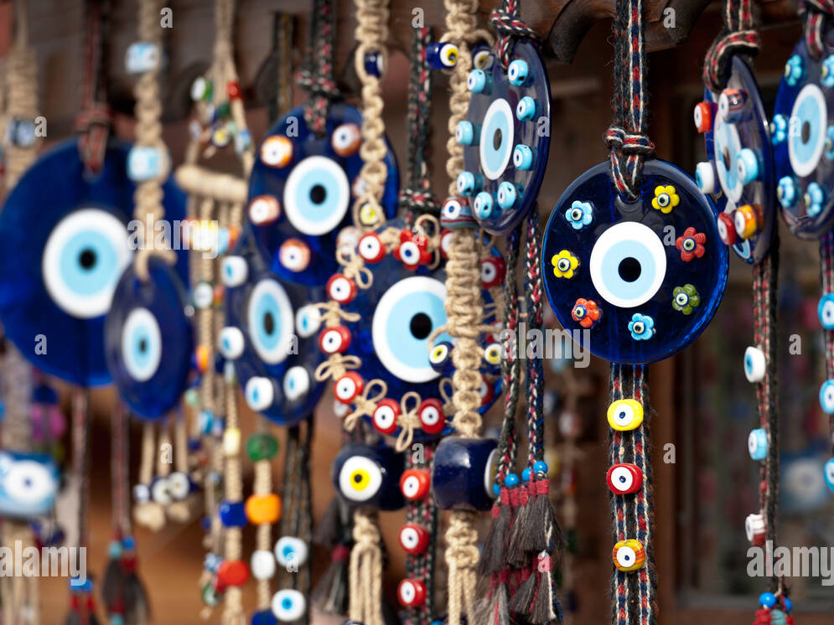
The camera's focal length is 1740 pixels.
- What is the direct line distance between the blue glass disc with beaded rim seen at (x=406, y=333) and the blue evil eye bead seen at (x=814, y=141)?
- Approximately 198 millimetres.
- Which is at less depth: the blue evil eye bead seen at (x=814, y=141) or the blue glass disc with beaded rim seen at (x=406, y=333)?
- The blue evil eye bead.
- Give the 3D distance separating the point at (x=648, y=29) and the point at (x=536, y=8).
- Approximately 51 millimetres.
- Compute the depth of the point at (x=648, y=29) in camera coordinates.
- Approximately 688 millimetres.
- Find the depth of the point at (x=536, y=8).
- Approximately 710 millimetres.
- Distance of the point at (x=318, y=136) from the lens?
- Approximately 778 millimetres.
